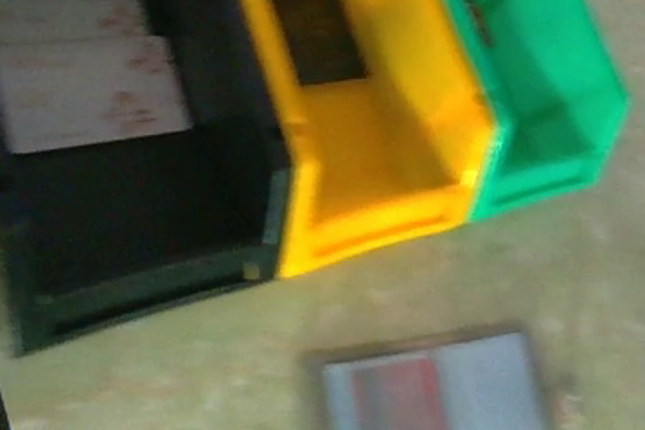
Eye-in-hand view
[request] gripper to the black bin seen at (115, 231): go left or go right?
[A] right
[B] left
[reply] B
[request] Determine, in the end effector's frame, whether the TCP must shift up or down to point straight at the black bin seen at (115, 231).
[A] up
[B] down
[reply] B
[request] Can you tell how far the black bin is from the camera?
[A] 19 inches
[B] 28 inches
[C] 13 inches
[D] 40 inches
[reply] C
